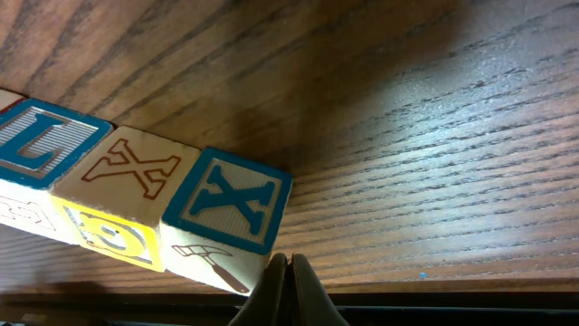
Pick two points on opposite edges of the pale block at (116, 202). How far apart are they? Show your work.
Actual size ≈ 4.2 cm
Endpoints: (101, 253), (140, 130)
Size in the image = √((140 - 101)² + (253 - 130)²) = 129 px
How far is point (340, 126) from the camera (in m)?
0.077
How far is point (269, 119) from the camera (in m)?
0.081
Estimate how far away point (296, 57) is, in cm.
6.6
